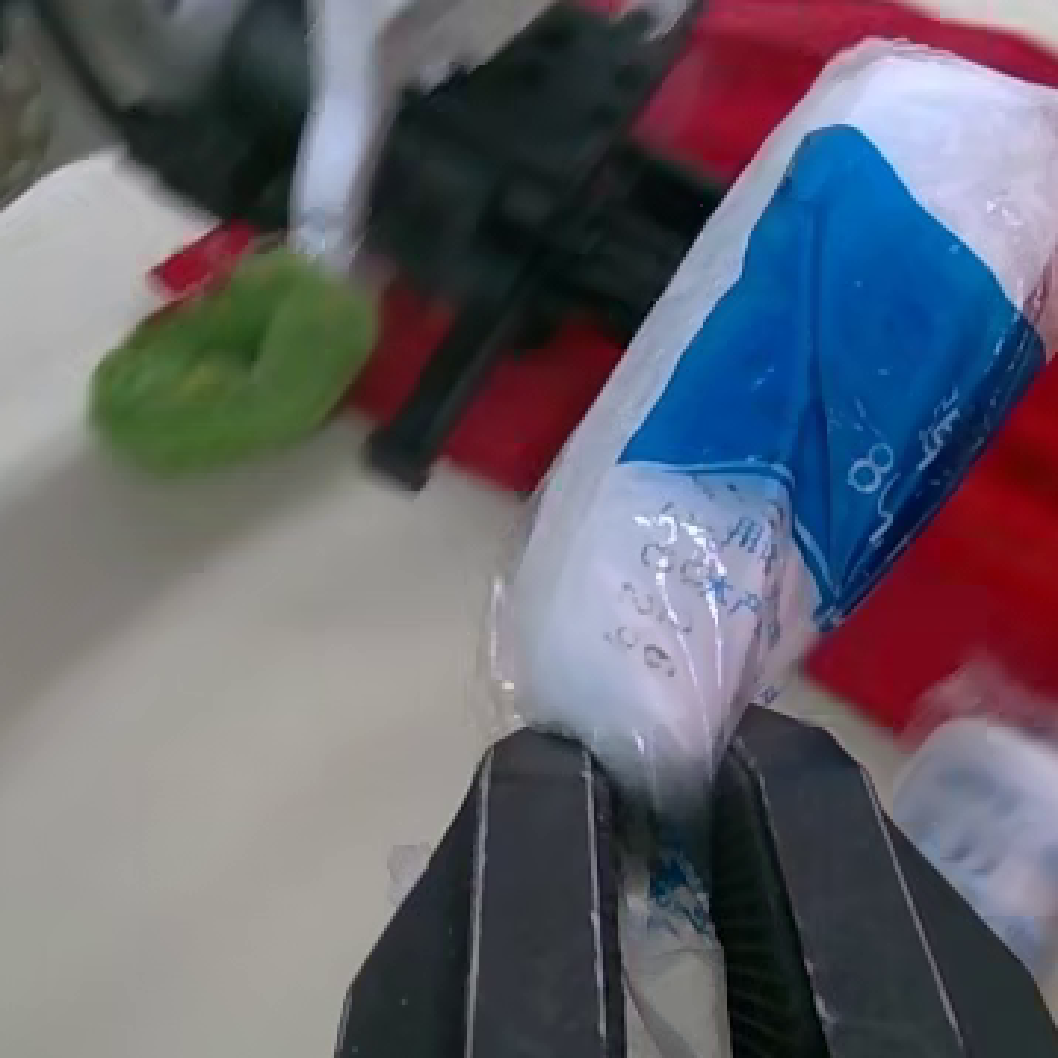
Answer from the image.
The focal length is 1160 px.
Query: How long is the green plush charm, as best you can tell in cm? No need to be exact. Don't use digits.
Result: seven centimetres
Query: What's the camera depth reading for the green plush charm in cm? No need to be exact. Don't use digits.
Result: twenty-seven centimetres
